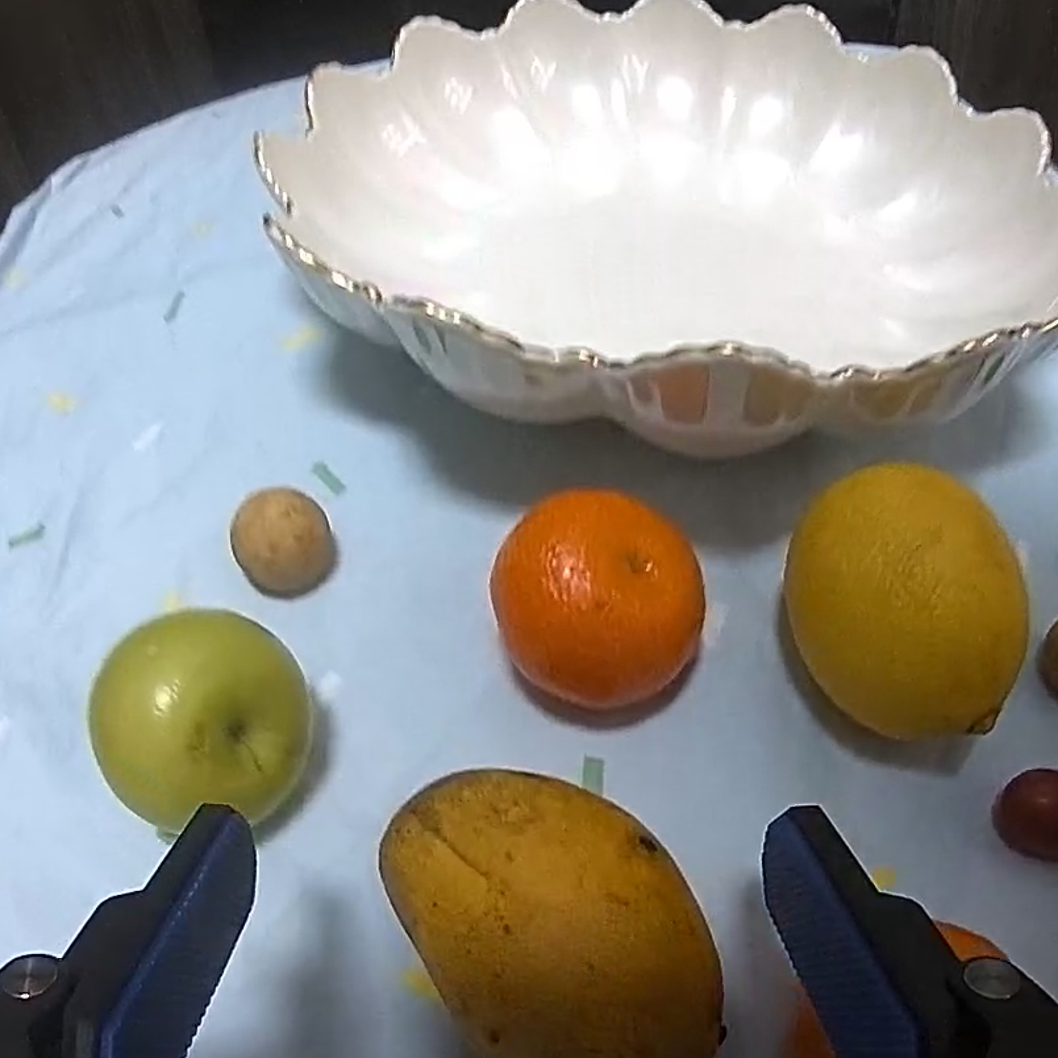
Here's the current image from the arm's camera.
Starting from the middle of the photo, should the arm slide left or right to avoid the green apple?
Options: right | left
right

If the green apple started tipping sideways toward the yellow mango, which side of the green apple, left or right as the camera sees it, would need a brace?
Options: left | right
right

Looking from the bottom of the picture upward, is the lemon seen earlier than the yellow mango?
Options: no | yes
no

In a top-to-bottom list of what's in the photo, would the yellow mango be placed after the lemon?
Options: yes | no
yes

If the image were flipped top-to-bottom, would the yellow mango lie to the left or right of the lemon?
Options: right | left
left

